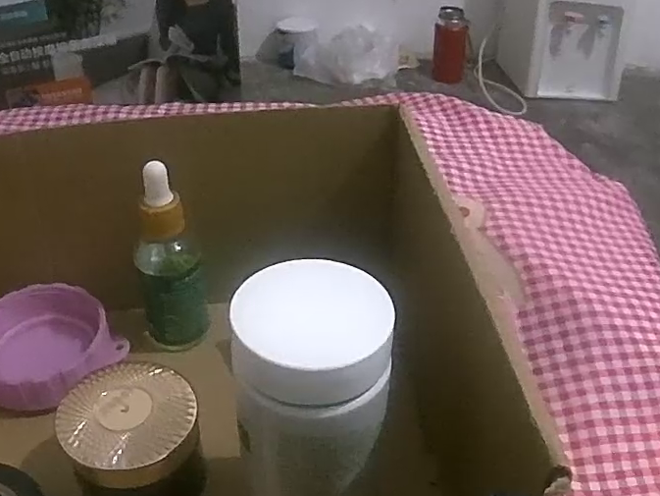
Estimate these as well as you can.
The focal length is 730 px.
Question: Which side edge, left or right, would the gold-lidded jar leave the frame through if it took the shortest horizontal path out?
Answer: Left.

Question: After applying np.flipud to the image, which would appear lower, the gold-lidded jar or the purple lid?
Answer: The purple lid.

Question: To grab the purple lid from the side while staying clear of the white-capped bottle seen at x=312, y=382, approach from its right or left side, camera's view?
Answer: Left.

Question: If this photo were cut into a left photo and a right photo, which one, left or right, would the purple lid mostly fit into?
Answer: Left.

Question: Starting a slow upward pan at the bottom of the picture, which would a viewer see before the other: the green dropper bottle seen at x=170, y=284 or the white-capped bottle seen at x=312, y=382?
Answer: The white-capped bottle.

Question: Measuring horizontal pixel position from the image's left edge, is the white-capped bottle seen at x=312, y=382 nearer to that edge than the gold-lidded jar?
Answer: No.

